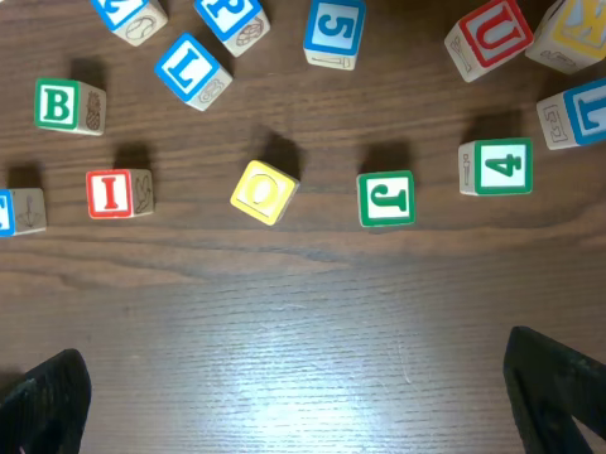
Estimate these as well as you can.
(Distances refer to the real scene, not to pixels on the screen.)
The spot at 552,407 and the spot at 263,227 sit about 0.207 m from each other.
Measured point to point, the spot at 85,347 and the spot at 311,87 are 0.246 m apart.
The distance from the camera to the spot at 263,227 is 0.272 m.
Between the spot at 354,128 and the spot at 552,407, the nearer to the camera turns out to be the spot at 552,407.
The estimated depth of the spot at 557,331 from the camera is 0.263 m.
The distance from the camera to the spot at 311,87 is 0.260 m.
